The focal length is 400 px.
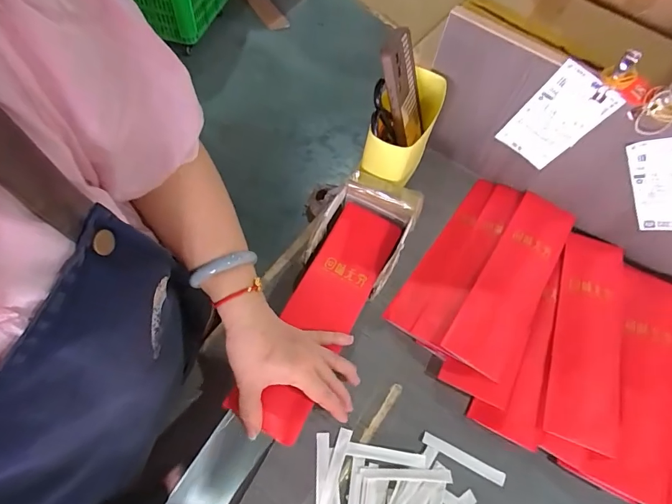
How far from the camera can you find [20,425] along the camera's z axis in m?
0.214

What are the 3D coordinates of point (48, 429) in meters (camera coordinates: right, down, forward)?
(-0.165, 0.101, 0.230)

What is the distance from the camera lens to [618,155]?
0.469m

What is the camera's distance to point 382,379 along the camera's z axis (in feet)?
1.507

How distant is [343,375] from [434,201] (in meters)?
0.297

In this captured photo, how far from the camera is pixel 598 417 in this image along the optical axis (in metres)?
0.439

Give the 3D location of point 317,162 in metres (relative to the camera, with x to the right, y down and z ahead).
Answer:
(-0.067, -0.314, 1.413)

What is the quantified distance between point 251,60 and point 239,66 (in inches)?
2.77

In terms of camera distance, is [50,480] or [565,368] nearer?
[50,480]

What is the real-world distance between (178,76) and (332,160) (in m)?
1.125

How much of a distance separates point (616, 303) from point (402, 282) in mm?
269

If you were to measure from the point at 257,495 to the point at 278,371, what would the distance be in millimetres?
136

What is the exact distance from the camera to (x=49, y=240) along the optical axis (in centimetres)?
21.6

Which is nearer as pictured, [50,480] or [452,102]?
[50,480]

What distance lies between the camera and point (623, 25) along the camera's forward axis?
731 millimetres

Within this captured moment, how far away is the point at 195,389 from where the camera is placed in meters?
0.437

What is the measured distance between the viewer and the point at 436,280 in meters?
0.516

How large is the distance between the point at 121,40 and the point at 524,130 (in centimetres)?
46.2

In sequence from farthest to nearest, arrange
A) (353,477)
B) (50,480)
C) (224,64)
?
1. (224,64)
2. (353,477)
3. (50,480)

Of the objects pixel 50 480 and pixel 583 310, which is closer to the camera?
pixel 50 480

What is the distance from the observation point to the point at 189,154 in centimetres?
34.8

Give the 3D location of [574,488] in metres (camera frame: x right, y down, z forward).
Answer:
(0.253, 0.251, 0.427)

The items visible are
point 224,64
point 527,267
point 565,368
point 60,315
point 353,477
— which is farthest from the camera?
point 224,64
